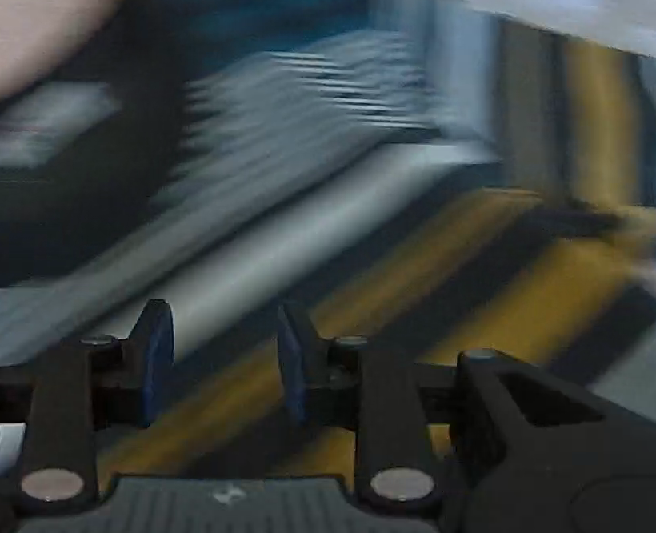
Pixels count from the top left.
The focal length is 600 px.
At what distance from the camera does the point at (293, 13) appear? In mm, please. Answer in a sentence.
The estimated depth of the point at (293, 13) from the camera is 311 mm.
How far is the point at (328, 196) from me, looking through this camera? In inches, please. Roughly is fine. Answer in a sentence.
Relative to the camera, the point at (328, 196) sits at a depth of 11 in.
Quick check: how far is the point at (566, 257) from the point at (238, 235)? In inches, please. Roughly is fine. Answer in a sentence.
The point at (566, 257) and the point at (238, 235) sit about 6 in from each other.
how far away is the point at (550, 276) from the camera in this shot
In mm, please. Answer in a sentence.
From the lens, the point at (550, 276) is about 265 mm away.
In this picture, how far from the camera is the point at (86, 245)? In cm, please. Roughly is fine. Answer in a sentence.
The distance from the camera to the point at (86, 245) is 24 cm.
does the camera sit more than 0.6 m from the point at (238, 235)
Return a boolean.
False
